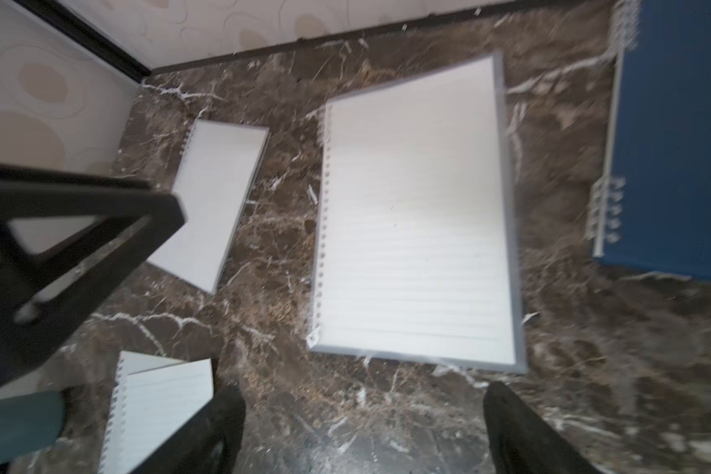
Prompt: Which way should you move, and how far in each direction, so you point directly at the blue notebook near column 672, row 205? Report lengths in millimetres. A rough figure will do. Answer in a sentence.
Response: Translate 208 mm right and 27 mm up.

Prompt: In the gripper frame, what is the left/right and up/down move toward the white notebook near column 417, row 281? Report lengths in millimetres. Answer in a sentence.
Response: You'd move 48 mm right and 52 mm down.

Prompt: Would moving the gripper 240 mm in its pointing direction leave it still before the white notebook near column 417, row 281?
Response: no

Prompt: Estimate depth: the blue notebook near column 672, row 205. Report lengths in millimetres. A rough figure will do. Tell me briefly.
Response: 184 mm, roughly.

